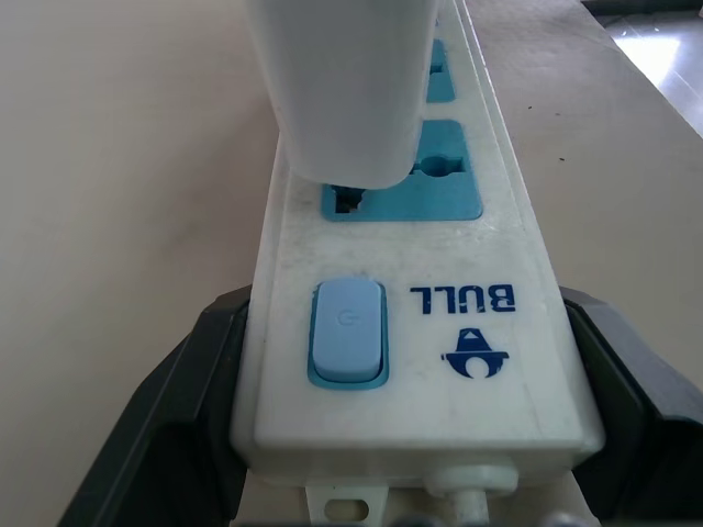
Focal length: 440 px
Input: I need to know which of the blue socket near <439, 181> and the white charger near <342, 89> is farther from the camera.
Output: the blue socket
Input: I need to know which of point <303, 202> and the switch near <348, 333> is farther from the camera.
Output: point <303, 202>
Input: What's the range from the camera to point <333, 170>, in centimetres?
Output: approximately 8.4 centimetres
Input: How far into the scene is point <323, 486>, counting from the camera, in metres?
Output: approximately 0.082 metres
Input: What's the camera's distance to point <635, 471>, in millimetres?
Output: approximately 62 millimetres
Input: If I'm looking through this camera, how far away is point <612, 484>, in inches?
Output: approximately 2.6 inches
